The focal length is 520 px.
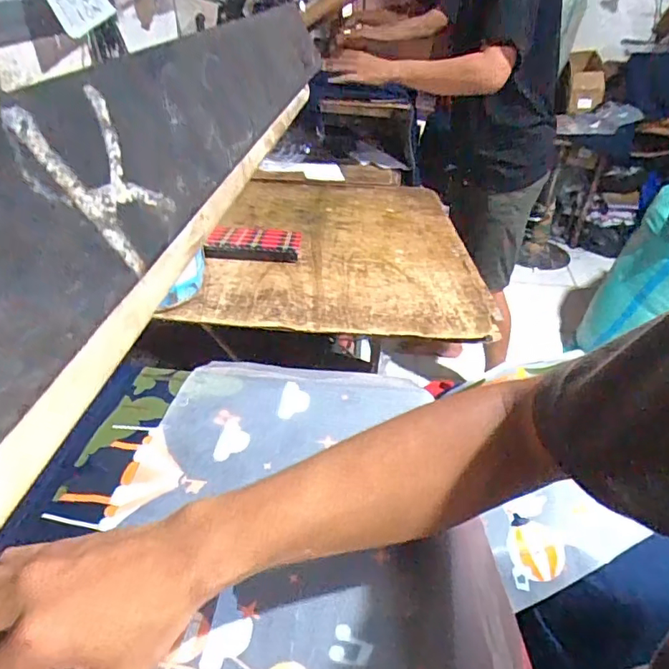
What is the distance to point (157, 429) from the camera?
44.1 cm

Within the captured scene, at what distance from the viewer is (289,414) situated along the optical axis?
0.47 metres

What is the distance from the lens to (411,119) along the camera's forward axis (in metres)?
1.42

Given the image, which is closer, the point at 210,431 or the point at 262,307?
the point at 210,431

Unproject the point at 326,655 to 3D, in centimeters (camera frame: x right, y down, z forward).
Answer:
(-0.4, 18.6, 30.5)

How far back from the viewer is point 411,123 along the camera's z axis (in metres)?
1.43

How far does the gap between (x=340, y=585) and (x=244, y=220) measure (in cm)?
82.9

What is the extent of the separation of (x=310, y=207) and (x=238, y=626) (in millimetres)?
955

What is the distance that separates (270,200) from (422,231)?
0.35 m

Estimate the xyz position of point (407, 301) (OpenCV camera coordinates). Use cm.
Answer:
(10.6, -4.8, 75.7)

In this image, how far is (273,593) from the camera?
33.2 cm

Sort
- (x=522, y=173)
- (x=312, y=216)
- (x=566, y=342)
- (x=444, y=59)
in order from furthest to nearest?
(x=566, y=342), (x=522, y=173), (x=444, y=59), (x=312, y=216)

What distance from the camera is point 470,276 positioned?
870 mm

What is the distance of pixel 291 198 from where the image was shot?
1.22 meters

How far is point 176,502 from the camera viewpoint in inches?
15.07

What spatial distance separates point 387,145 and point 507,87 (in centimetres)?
37.2

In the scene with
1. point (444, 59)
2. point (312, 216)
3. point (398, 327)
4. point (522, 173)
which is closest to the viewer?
point (398, 327)

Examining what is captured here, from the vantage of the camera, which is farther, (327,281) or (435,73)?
(435,73)

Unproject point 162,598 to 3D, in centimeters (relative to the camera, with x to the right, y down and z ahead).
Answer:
(-8.6, 13.3, 26.4)

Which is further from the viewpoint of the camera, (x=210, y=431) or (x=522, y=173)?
(x=522, y=173)

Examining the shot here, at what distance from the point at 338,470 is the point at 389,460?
3.2cm

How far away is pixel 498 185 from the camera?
1.67 metres

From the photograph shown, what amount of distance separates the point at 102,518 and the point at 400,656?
0.22 metres
